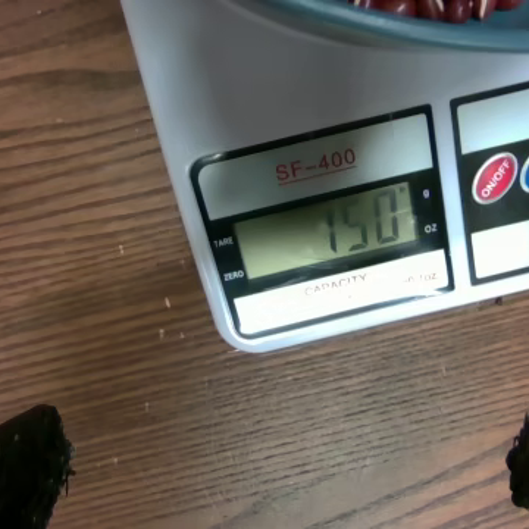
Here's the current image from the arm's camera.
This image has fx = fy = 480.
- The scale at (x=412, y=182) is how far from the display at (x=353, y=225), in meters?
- Around 0.021 meters.
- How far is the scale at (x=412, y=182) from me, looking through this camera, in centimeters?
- Depth: 13.7 centimeters.
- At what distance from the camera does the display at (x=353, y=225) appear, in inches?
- Roughly 5.5 inches from the viewpoint.
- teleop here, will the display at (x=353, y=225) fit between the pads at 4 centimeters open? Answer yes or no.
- yes
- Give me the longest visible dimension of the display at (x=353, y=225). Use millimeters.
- 51 millimeters or so.
